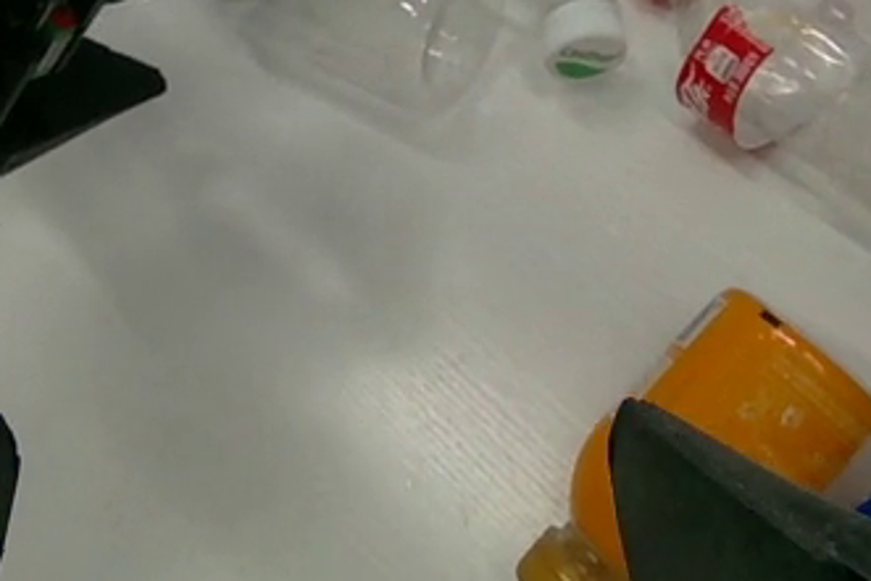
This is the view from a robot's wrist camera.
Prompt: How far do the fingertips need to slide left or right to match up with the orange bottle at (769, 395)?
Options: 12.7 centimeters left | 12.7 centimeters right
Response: 12.7 centimeters right

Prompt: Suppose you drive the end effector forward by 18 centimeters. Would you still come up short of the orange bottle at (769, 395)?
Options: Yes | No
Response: No

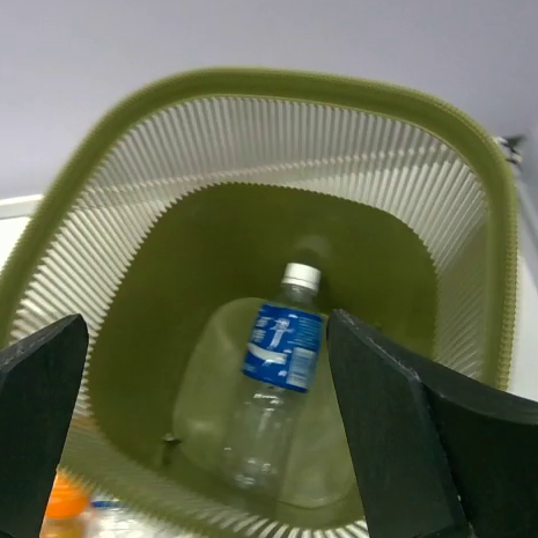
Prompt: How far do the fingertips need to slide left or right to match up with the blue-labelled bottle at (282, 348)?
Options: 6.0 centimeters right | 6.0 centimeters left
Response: 6.0 centimeters right

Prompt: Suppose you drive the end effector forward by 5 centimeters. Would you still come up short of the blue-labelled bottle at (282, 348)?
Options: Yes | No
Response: Yes

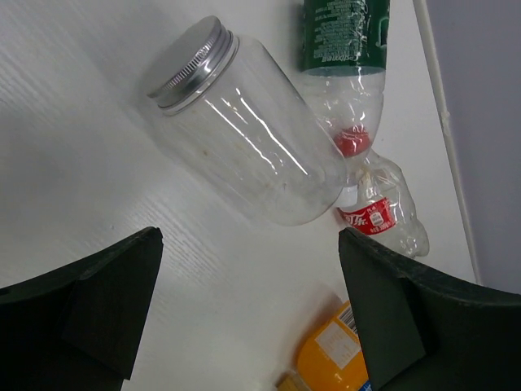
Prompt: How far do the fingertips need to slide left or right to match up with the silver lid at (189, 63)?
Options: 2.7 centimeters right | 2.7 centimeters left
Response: 2.7 centimeters left

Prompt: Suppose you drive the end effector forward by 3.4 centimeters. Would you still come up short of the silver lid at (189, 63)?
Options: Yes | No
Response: Yes

